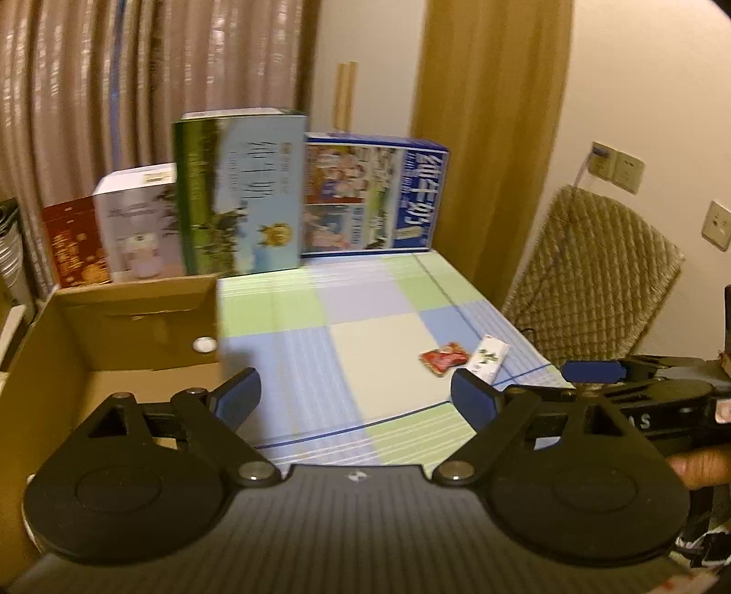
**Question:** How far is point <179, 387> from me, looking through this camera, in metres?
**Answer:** 0.356m

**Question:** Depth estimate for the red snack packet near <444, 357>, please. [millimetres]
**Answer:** 436mm

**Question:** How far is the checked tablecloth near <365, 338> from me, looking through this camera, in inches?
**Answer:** 18.7in

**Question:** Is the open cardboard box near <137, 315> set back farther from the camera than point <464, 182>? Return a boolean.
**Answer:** False

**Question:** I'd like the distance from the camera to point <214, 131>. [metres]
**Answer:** 0.416m

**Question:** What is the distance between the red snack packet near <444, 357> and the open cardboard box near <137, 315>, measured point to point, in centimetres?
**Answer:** 38.2cm

